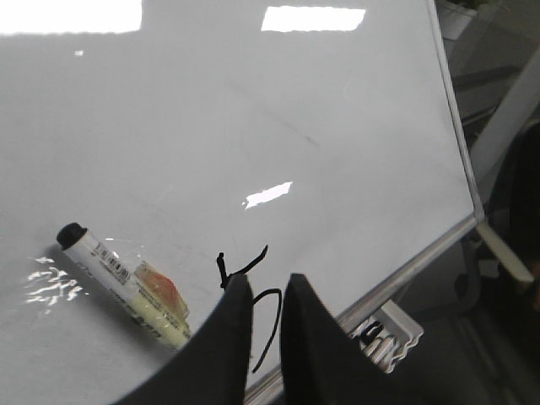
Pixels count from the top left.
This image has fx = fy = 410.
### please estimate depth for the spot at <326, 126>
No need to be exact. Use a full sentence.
The depth of the spot at <326, 126> is 390 mm.

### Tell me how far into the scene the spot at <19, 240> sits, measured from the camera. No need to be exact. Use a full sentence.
The spot at <19, 240> has a depth from the camera of 214 mm.

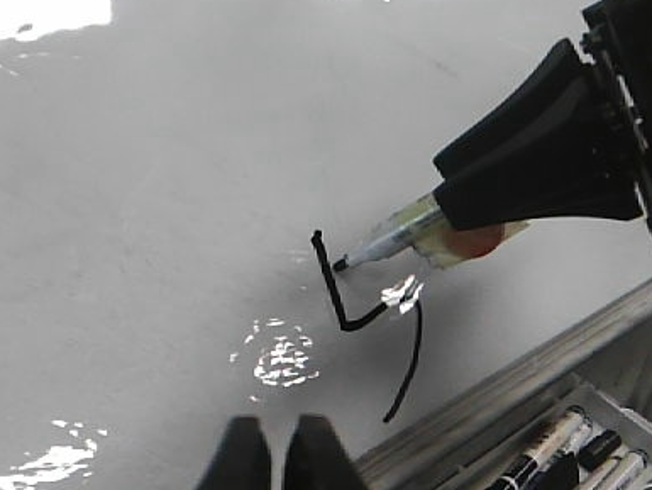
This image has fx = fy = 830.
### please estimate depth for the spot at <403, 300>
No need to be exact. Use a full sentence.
The depth of the spot at <403, 300> is 397 mm.

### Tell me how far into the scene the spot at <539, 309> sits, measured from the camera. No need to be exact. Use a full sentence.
The spot at <539, 309> has a depth from the camera of 457 mm.

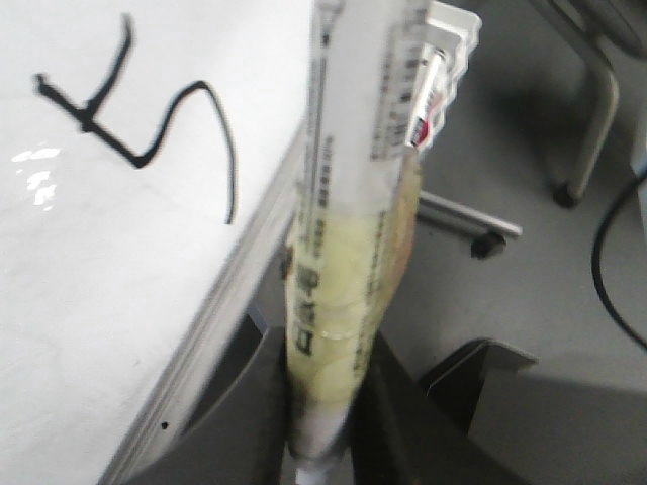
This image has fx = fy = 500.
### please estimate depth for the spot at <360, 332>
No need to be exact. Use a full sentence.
The depth of the spot at <360, 332> is 92 mm.

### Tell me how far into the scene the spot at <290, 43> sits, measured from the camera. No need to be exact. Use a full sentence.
The spot at <290, 43> has a depth from the camera of 251 mm.

